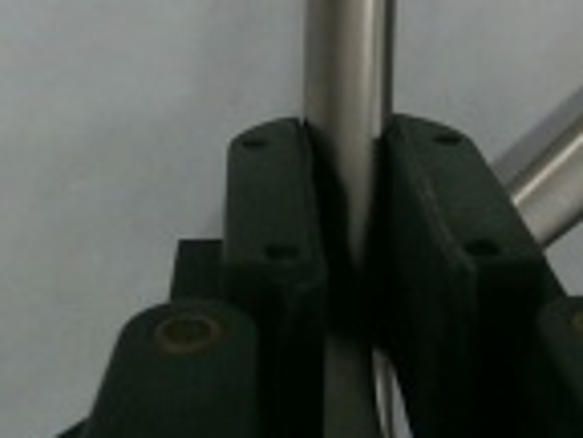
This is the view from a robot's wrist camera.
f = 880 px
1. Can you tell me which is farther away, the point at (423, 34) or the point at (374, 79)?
The point at (423, 34).
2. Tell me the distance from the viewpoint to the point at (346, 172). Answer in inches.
3.6 inches.
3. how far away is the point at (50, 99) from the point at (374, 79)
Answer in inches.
1.8 inches.
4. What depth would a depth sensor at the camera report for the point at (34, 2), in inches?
4.3 inches.
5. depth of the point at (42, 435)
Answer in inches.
4.8 inches.
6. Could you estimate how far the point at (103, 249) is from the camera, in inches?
4.6 inches.
